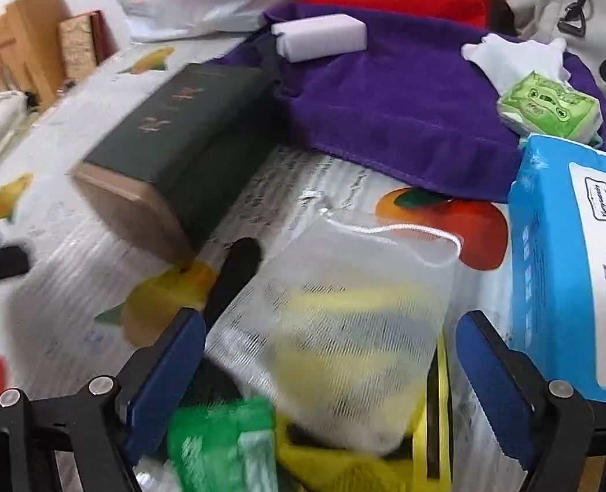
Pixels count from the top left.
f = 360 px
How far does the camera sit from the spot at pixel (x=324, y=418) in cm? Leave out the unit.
12.6
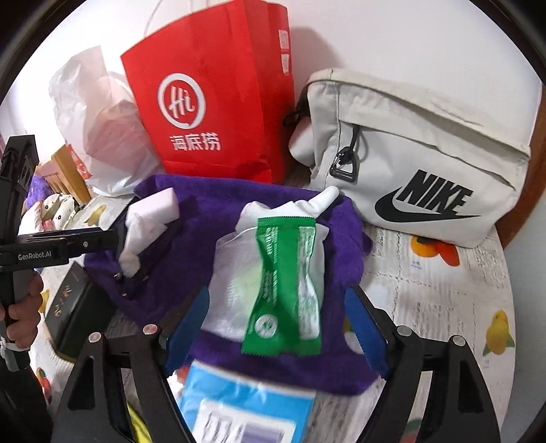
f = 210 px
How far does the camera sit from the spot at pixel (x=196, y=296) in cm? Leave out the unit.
9.2
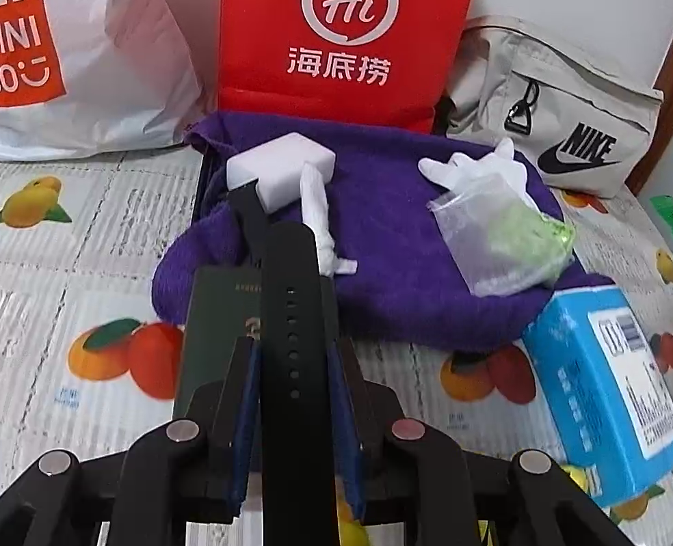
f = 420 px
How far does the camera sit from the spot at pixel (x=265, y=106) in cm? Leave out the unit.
38.7
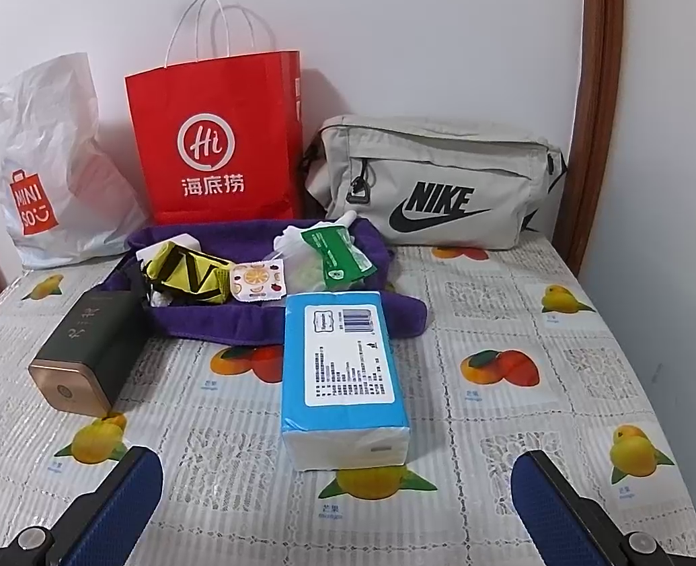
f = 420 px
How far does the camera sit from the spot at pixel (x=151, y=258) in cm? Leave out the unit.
49.3
